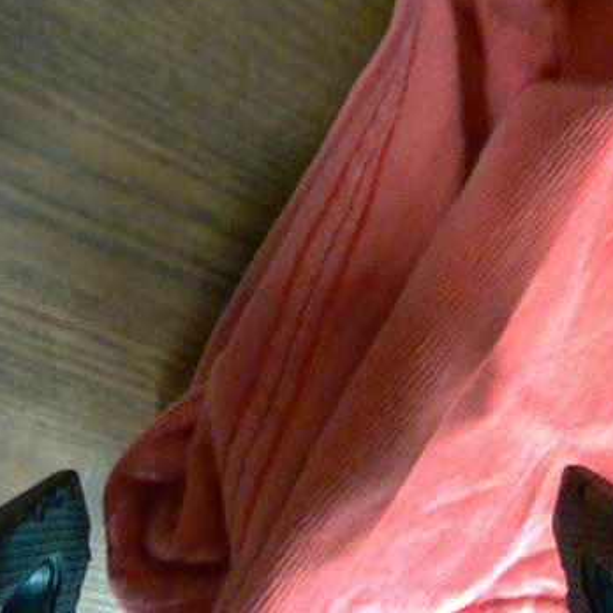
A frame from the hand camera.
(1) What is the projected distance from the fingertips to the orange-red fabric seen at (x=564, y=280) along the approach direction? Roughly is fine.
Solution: 5 centimetres.
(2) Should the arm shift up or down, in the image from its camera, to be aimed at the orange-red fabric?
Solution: Up.
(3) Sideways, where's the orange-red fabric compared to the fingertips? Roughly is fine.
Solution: 5 centimetres to the right.
